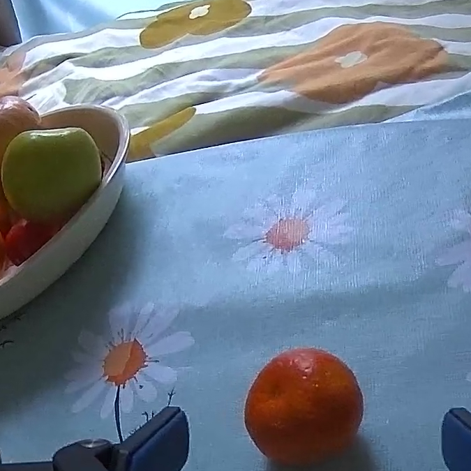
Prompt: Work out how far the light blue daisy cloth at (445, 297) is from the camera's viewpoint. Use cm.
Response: In camera coordinates, the light blue daisy cloth at (445, 297) has a depth of 20.5 cm.

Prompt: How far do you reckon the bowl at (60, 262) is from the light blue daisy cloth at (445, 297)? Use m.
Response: Going straight from the bowl at (60, 262) to the light blue daisy cloth at (445, 297) covers 0.181 m.

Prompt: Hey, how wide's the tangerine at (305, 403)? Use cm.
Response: From the image, the width of the tangerine at (305, 403) is estimated at 3.8 cm.

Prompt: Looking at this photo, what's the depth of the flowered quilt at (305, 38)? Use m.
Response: The flowered quilt at (305, 38) appears at a camera distance of 0.828 m.

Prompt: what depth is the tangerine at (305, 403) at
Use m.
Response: Measured from the camera, the tangerine at (305, 403) is 0.153 m away.

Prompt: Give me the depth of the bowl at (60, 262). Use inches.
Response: The z-distance from the camera to the bowl at (60, 262) is 9.3 in.

